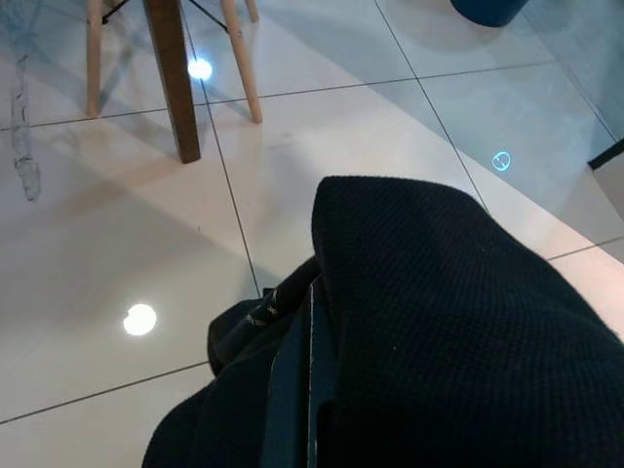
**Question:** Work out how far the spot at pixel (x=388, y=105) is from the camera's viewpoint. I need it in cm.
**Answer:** 106.1 cm

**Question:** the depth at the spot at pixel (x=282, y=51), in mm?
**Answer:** 1086 mm

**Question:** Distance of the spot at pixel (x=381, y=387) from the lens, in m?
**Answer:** 0.062 m

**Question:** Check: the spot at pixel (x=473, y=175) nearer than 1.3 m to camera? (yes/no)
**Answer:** yes

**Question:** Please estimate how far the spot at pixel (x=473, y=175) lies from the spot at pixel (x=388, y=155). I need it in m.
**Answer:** 0.226 m

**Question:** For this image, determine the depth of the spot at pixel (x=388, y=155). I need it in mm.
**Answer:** 1001 mm

